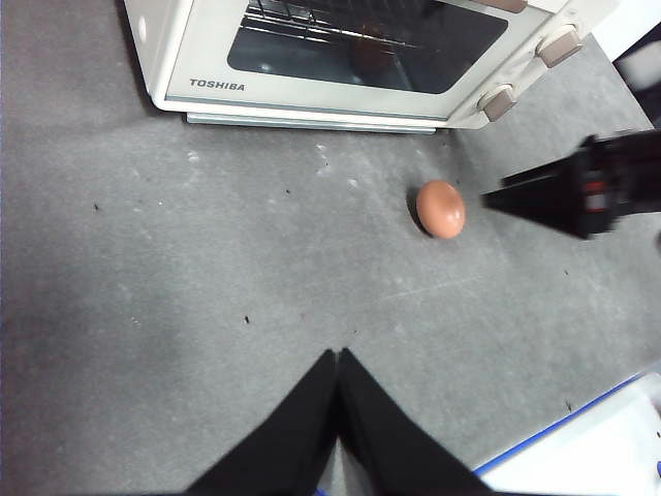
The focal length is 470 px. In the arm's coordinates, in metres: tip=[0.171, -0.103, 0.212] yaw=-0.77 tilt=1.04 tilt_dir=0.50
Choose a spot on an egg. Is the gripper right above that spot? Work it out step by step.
Egg: at (439, 204)
Where the gripper would land: (188, 479)
Gap right in the image ~ 0.185 m
Gap up in the image ~ 0.243 m
Image right, in the arm's axes = (cos(yaw), sin(yaw)) = (cos(-0.77), sin(-0.77)) = (0.718, -0.696)
Image up, in the arm's axes = (-sin(yaw), cos(yaw)) = (0.696, 0.718)
Move = gap right * image right + gap up * image up = 0.185 * (0.718, -0.696) + 0.243 * (0.696, 0.718) = (0.302, 0.046) m
Target = tip + move = (0.171, -0.103) + (0.302, 0.046) = (0.473, -0.057) m
Length of the move = sqrt(0.302**2 + 0.046**2) = 0.305 m
Lined up (within 0.02 m)? 0.305 >= 0.02, so no
